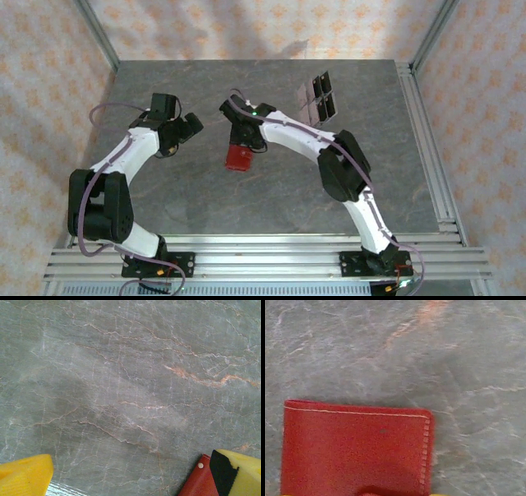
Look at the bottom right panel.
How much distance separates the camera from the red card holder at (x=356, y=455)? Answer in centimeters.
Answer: 14.0 centimeters
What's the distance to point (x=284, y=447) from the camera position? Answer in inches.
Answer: 5.8 inches
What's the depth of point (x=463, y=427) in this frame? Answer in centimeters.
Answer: 14.6 centimeters
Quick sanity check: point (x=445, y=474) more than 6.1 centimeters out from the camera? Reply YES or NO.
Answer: YES
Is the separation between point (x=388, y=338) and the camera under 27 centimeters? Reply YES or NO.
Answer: YES
